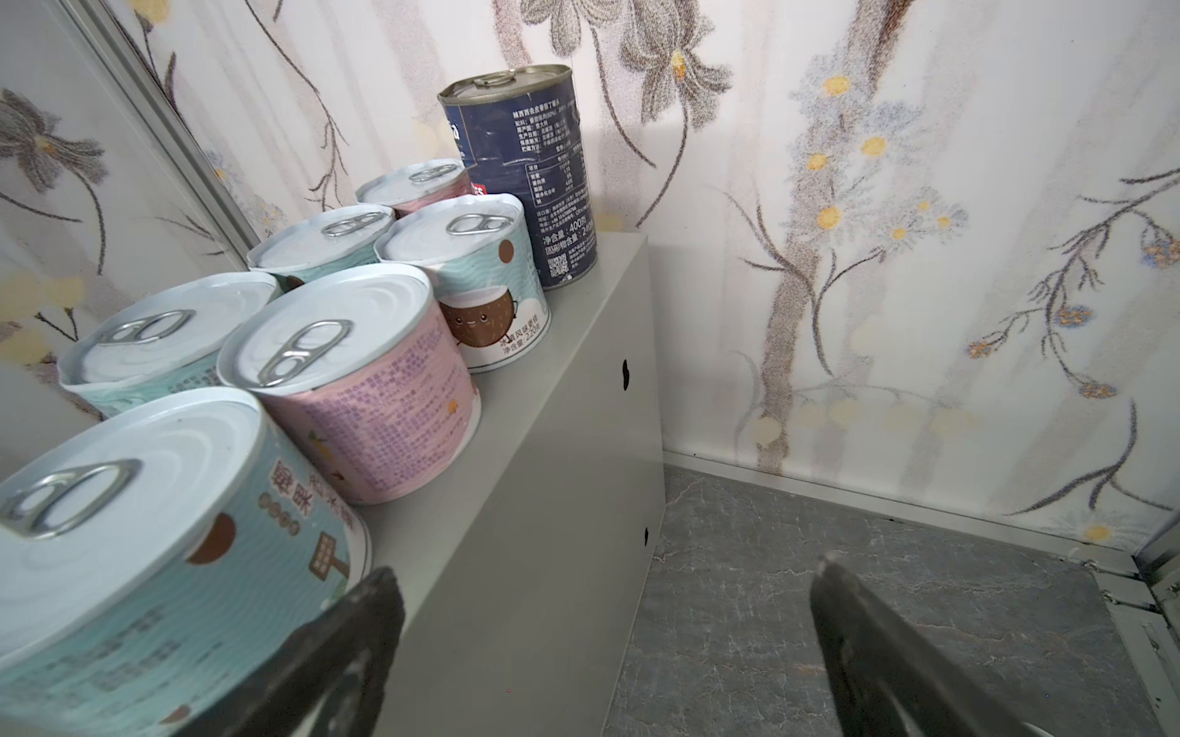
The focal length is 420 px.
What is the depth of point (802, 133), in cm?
34.8
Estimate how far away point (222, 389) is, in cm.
13.1
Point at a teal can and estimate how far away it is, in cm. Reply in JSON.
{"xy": [166, 577], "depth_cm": 9.1}
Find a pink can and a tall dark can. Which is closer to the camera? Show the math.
Pink can: at (346, 357), depth ≈ 14.1 cm
Tall dark can: at (514, 109), depth ≈ 20.9 cm
Depths: 14.1 < 20.9
Closer: pink can
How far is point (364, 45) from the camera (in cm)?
43.1
